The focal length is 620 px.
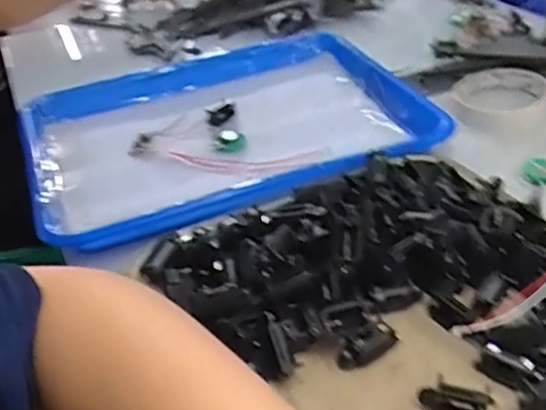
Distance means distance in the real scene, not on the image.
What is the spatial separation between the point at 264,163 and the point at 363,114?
0.112m

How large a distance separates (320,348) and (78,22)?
62.2 centimetres

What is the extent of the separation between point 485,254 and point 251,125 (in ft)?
0.797

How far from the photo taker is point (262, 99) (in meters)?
0.581

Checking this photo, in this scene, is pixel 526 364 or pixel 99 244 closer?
pixel 526 364

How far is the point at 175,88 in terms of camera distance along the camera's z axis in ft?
1.987

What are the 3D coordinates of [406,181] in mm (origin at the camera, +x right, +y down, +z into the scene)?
(94, -16, 436)

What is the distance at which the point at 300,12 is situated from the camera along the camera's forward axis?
0.726 m

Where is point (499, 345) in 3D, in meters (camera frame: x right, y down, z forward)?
(0.122, 0.075, 0.329)

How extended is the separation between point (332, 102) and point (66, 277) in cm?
35.5

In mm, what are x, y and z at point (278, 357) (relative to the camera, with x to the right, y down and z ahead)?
(3, 80, 321)

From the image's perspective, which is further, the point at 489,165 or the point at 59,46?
the point at 59,46

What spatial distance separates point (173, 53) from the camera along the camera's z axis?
70.1 centimetres

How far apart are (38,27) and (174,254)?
1.616 ft

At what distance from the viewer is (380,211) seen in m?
0.395

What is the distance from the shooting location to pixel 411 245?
37.0cm

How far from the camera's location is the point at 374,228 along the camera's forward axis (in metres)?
0.388

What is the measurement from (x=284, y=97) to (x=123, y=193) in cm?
18.9

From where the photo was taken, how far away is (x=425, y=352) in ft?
1.121

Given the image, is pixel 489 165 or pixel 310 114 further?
pixel 310 114

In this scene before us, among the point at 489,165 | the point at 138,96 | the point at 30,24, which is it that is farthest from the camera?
the point at 30,24

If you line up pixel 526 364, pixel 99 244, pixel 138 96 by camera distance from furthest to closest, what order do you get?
pixel 138 96 > pixel 99 244 > pixel 526 364

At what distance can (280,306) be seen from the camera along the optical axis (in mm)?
359
